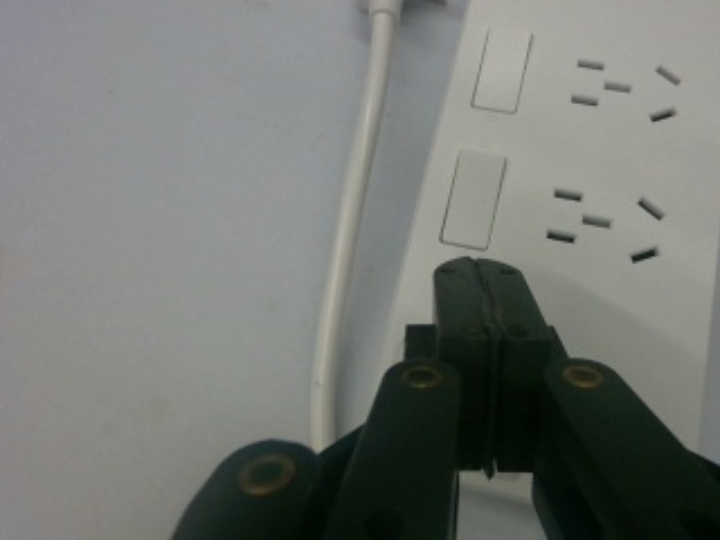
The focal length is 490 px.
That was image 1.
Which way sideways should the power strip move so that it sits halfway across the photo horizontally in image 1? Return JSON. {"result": "left"}
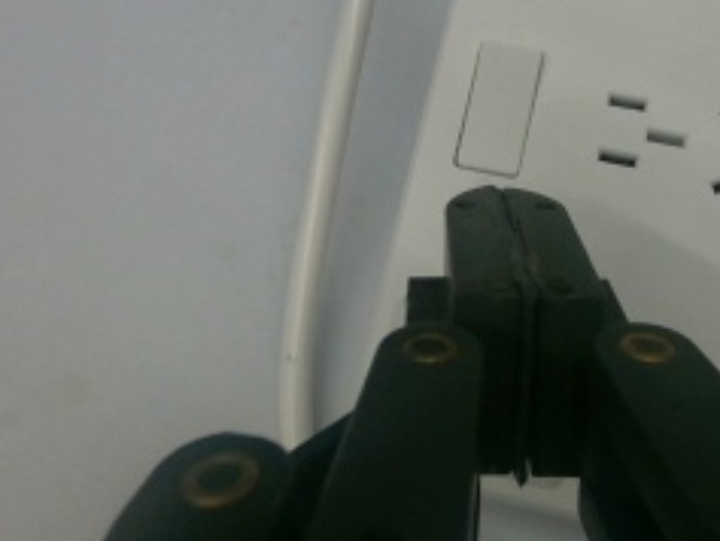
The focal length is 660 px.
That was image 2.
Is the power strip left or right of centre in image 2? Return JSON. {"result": "right"}
